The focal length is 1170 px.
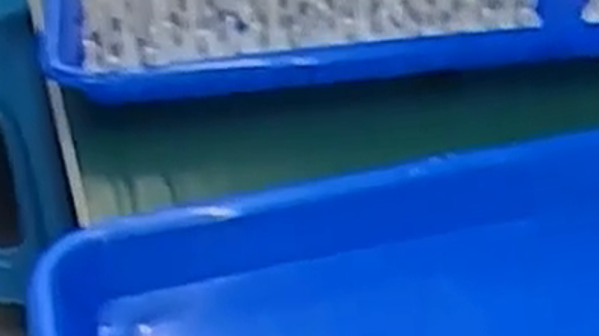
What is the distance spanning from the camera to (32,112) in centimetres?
132.9

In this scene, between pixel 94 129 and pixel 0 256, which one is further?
pixel 0 256

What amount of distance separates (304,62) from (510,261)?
14.3 cm

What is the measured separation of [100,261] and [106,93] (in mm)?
138

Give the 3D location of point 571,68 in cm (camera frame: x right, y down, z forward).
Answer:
(13.5, -4.9, 57.2)

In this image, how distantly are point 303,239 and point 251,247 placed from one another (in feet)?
0.07

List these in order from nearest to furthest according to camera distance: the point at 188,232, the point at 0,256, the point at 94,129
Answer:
the point at 188,232
the point at 94,129
the point at 0,256

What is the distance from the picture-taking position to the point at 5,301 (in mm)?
1496

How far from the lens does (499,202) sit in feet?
1.53

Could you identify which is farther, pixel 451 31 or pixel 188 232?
pixel 451 31

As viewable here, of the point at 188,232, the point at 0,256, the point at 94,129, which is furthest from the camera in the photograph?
the point at 0,256

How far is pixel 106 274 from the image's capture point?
1.444ft

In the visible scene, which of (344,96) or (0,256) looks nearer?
(344,96)

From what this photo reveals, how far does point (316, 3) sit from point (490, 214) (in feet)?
0.58

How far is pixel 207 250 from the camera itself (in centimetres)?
45.6

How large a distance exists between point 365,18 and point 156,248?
0.19 m

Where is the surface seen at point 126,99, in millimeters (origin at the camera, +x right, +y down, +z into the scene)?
(-82, -33, 563)

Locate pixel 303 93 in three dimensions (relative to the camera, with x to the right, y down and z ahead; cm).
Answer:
(0.2, -3.6, 56.0)

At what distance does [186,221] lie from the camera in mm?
454

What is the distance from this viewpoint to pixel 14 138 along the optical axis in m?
1.37

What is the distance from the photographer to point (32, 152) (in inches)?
52.84

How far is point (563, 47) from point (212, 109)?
0.581ft

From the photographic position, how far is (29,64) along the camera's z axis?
1.33 m
